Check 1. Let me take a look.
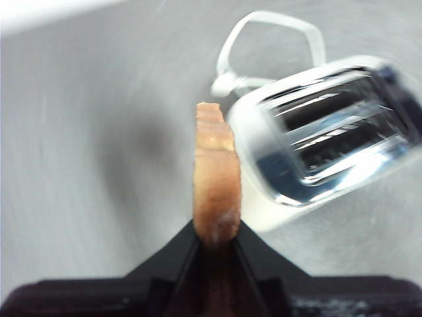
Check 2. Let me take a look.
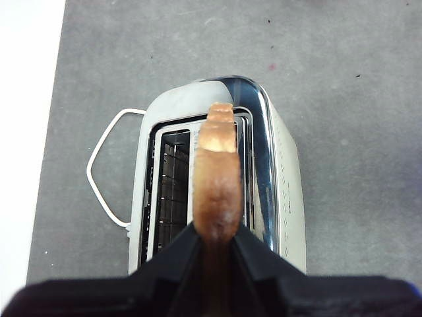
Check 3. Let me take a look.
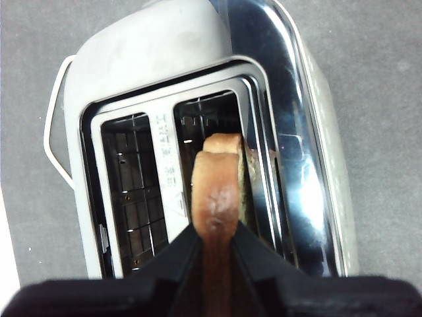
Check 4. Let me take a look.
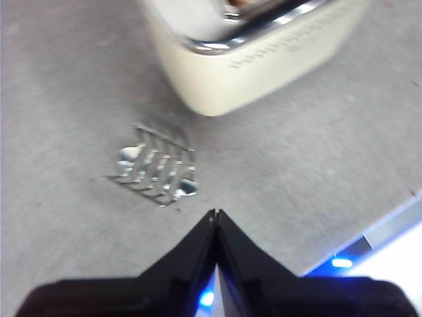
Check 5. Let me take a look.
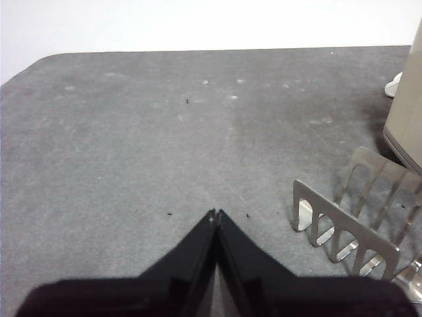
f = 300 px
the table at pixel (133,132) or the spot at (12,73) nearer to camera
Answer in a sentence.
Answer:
In the depth comparison of the table at pixel (133,132) and the spot at (12,73), the closer one is the table at pixel (133,132).
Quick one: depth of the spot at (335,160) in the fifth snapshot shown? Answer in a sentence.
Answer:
The estimated depth of the spot at (335,160) in the fifth snapshot shown from the camera is 346 millimeters.
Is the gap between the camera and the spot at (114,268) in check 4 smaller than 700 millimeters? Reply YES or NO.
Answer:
YES
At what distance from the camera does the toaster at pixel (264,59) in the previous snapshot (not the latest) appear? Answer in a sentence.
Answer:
Seen from the camera, the toaster at pixel (264,59) in the previous snapshot (not the latest) lies at a depth of 303 millimeters.
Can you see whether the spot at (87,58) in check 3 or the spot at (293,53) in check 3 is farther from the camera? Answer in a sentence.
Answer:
Comparing the spot at (293,53) in check 3 and the spot at (87,58) in check 3, the more distant object is the spot at (87,58) in check 3.
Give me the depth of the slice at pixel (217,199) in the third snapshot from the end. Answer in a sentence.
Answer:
The distance between the lens and the slice at pixel (217,199) in the third snapshot from the end is 99 millimeters.
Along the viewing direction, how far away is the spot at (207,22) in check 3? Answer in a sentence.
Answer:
The spot at (207,22) in check 3 lies at roughly 145 millimeters from the camera.
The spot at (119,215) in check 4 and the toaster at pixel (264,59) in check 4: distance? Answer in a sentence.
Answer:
The Euclidean distance from the spot at (119,215) in check 4 to the toaster at pixel (264,59) in check 4 measures 266 millimeters.
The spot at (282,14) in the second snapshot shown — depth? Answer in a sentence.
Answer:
The estimated depth of the spot at (282,14) in the second snapshot shown from the camera is 514 millimeters.
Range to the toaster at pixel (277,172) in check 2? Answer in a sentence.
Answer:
The toaster at pixel (277,172) in check 2 appears at a camera distance of 277 millimeters.
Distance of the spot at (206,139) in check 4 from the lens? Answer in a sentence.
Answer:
The camera's distance to the spot at (206,139) in check 4 comes out to 422 millimeters.
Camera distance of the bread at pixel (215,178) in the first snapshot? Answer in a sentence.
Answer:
The range from the camera to the bread at pixel (215,178) in the first snapshot is 100 millimeters.
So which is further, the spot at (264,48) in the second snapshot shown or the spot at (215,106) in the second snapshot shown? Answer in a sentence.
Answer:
For the spot at (264,48) in the second snapshot shown versus the spot at (215,106) in the second snapshot shown, the deeper object is the spot at (264,48) in the second snapshot shown.
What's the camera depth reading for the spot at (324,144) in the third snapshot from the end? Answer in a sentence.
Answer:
The spot at (324,144) in the third snapshot from the end lies at roughly 140 millimeters from the camera.
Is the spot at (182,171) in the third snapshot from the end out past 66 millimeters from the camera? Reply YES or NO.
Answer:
YES
